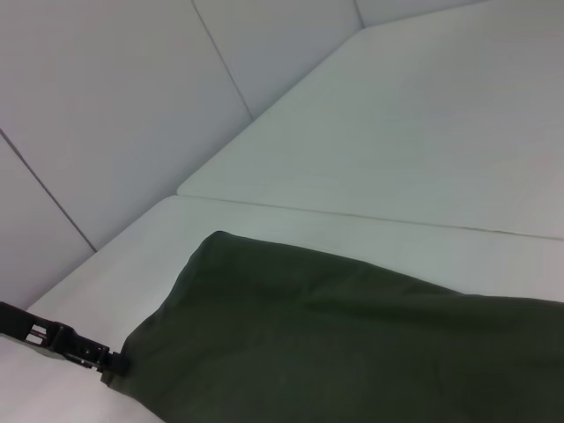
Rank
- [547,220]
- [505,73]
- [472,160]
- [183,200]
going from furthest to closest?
[183,200], [505,73], [472,160], [547,220]

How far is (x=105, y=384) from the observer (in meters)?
0.562

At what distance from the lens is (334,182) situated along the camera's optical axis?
0.690 metres

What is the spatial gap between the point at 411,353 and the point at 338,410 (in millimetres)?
69

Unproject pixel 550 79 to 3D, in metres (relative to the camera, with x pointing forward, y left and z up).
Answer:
(0.653, -0.318, 0.163)

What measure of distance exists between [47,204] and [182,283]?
33.0 centimetres

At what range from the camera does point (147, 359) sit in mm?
546

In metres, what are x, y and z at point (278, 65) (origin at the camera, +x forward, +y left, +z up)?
(1.090, 0.019, 0.302)

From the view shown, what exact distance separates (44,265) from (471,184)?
64.8 centimetres

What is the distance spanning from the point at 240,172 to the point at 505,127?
1.372 ft

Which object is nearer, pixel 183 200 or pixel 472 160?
pixel 472 160

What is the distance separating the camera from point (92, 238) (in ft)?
2.914

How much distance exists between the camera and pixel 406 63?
918 mm

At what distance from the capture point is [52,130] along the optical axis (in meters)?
0.822

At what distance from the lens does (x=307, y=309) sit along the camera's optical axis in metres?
0.500

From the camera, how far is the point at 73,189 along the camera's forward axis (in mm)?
856

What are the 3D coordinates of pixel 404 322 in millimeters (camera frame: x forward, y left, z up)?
(435, -95, -88)

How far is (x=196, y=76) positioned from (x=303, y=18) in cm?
28.9

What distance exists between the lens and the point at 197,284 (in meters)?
0.619

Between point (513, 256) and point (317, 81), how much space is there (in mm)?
705

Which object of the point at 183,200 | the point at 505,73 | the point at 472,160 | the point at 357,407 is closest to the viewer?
the point at 357,407

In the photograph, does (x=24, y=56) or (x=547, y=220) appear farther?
(x=24, y=56)

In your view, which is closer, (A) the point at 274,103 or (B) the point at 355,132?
(B) the point at 355,132
